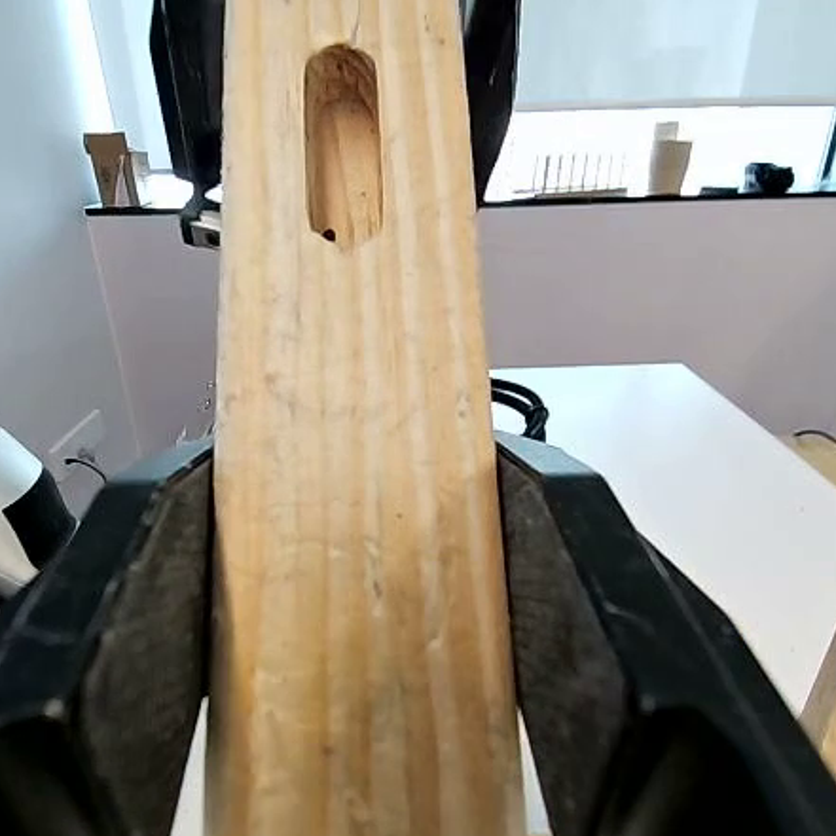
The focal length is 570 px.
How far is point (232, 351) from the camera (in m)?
0.087
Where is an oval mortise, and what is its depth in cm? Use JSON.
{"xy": [345, 146], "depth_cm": 10.2}
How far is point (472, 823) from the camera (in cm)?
7.0
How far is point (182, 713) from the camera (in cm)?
7.1
